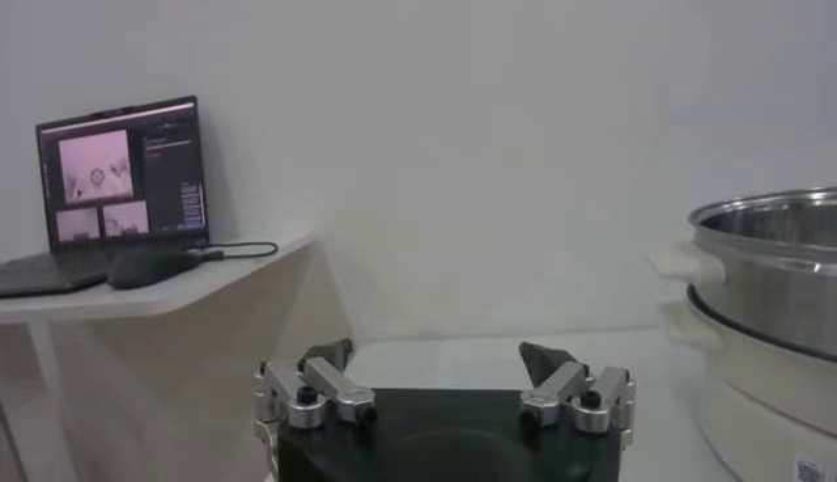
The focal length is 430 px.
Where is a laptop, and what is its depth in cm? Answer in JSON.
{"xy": [120, 155], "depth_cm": 73.6}
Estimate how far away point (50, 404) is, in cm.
90.9
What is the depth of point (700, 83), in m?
0.611
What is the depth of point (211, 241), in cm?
77.3
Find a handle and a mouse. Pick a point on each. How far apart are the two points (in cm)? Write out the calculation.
Handle: pixel (684, 263), depth ≈ 36.0 cm
Mouse: pixel (144, 266), depth ≈ 49.1 cm
Offset in the image plane ≈ 54.0 cm
Depth offset = 49.1 - 36.0 = 13.1 cm
Straight-line distance = √(offset in the image plane² + depth offset²) = √(54.0² + 13.1²) = 55.6 cm
